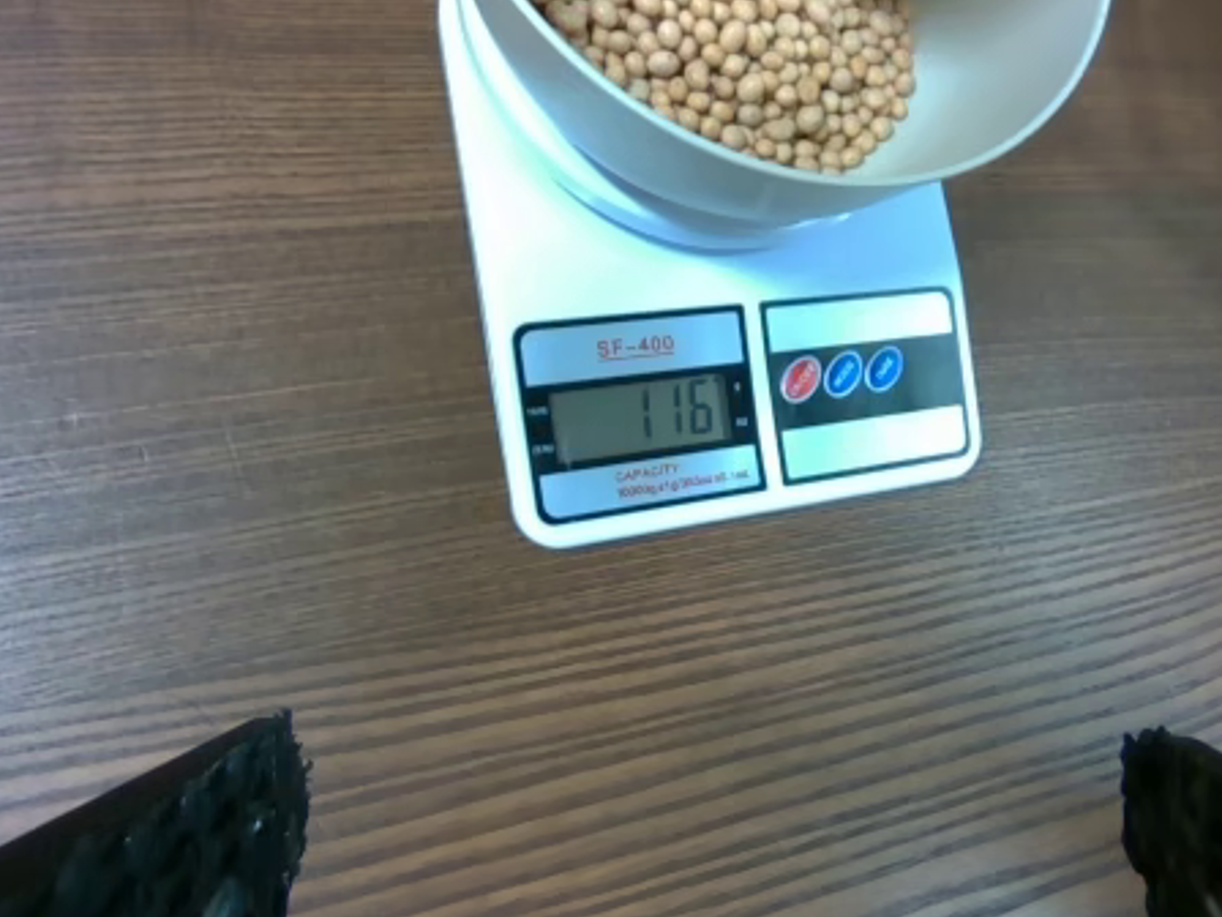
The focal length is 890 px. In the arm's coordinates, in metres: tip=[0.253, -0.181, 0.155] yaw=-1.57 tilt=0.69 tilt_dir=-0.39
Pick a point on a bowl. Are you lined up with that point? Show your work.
Bowl: at (1010, 20)
Where the gripper would land if lowered vertically: (554, 673)
Error right in the picture ≈ 0.107 m
Error up in the picture ≈ 0.179 m
Picture right, in the arm's axes = (cos(yaw), sin(yaw)) = (cos(-1.57), sin(-1.57)) = (0.001, -1.000)
Picture up, in the arm's axes = (-sin(yaw), cos(yaw)) = (1.000, 0.001)
Move = error right · picture right + error up · picture up = 0.107 · (0.001, -1.000) + 0.179 · (1.000, 0.001) = (0.179, -0.107) m
New position = tip + move = (0.253, -0.181) + (0.179, -0.107) = (0.432, -0.288) m
Length of the move = √(0.179² + (-0.107)²) = 0.209 m
Lined up (within 0.02 m)? 0.209 ≥ 0.02, so no
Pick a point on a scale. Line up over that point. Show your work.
Scale: at (729, 358)
Where the gripper would land if lowered vertically: (554, 673)
Error right in the picture ≈ 0.045 m
Error up in the picture ≈ 0.092 m
Picture right, in the arm's axes = (cos(yaw), sin(yaw)) = (cos(-1.57), sin(-1.57)) = (0.001, -1.000)
Picture up, in the arm's axes = (-sin(yaw), cos(yaw)) = (1.000, 0.001)
Move = error right · picture right + error up · picture up = 0.045 · (0.001, -1.000) + 0.092 · (1.000, 0.001) = (0.092, -0.045) m
New position = tip + move = (0.253, -0.181) + (0.092, -0.045) = (0.345, -0.226) m
Length of the move = √(0.092² + (-0.045)²) = 0.102 m
Lined up before moving (within 0.02 m)? 0.102 ≥ 0.02, so no
